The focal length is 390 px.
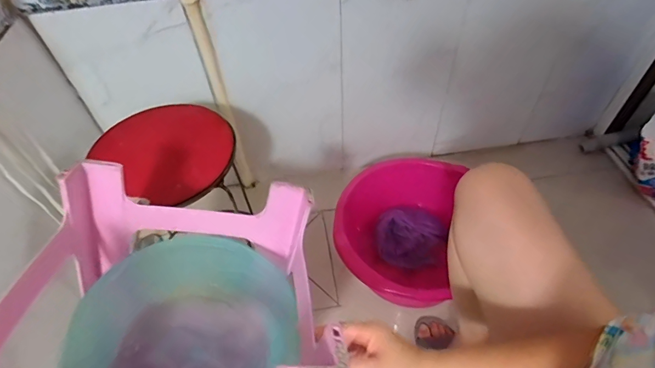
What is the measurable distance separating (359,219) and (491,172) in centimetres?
59.5

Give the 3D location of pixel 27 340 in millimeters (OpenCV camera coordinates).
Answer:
(-525, 274, 675)

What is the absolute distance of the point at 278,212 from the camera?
0.542 metres

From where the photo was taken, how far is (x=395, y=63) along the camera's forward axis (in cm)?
126.7

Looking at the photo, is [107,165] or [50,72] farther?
[50,72]

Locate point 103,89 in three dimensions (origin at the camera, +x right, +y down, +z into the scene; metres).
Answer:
(-0.552, -0.234, 0.953)

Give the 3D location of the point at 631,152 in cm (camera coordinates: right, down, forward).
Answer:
(109.9, -11.4, 139.7)

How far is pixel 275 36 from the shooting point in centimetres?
91.5

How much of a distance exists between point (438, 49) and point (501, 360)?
1.057 meters

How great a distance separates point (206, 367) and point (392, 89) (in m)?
1.092

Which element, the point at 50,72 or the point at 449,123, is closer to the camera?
the point at 50,72

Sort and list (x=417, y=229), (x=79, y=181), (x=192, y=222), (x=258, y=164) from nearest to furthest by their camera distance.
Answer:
(x=79, y=181), (x=192, y=222), (x=417, y=229), (x=258, y=164)

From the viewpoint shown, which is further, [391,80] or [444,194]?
[391,80]

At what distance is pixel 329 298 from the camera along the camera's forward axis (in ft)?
3.374

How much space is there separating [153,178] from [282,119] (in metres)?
0.482

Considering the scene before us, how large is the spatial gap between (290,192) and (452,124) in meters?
1.328

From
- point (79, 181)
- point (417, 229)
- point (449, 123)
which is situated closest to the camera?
point (79, 181)

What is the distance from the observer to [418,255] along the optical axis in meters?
1.088

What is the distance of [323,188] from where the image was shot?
1407 millimetres

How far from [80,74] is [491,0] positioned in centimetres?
109.2

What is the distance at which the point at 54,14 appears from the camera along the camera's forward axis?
81.5cm

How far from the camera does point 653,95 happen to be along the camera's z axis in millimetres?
1450

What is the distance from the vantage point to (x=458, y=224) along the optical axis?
648 mm
